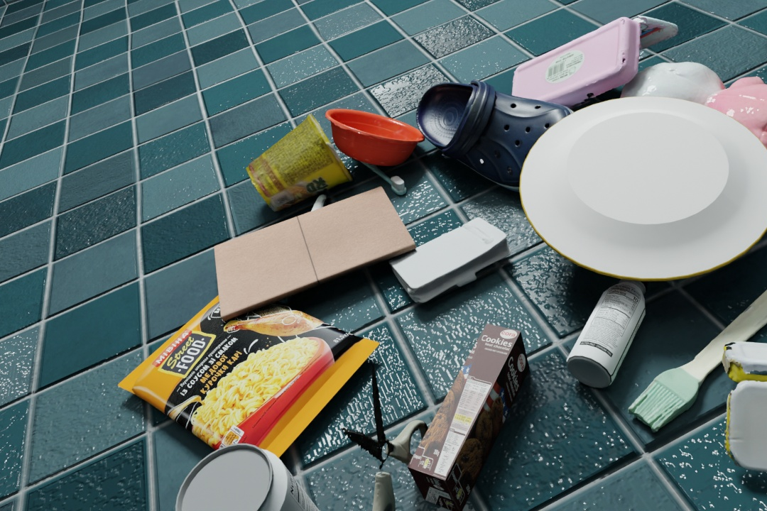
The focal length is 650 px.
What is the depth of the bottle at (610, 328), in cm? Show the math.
Opposite edges: (633, 281), (583, 383)
True size: about 9.8 cm
Size in the image = sqrt((633 - 583)^2 + (383 - 281)^2) = 114 px
Depth = focal length * true size / size in the image = 650 * 9.8 / 114 = 55.9 cm
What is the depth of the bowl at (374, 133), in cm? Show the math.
Opposite edges: (325, 114), (422, 141)
True size: about 13.0 cm
Size in the image = sqrt((422 - 325)^2 + (141 - 114)^2) = 101 px
Depth = focal length * true size / size in the image = 650 * 13.0 / 101 = 83.7 cm
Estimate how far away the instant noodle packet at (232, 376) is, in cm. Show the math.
Opposite edges: (119, 386), (378, 344)
True size: about 25.4 cm
Size in the image = sqrt((378 - 119)^2 + (386 - 344)^2) = 262 px
Depth = focal length * true size / size in the image = 650 * 25.4 / 262 = 63.0 cm
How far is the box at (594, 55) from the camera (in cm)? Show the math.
Opposite edges: (520, 97), (675, 25)
True size: about 21.5 cm
Size in the image = sqrt((675 - 520)^2 + (97 - 25)^2) = 171 px
Depth = focal length * true size / size in the image = 650 * 21.5 / 171 = 81.7 cm
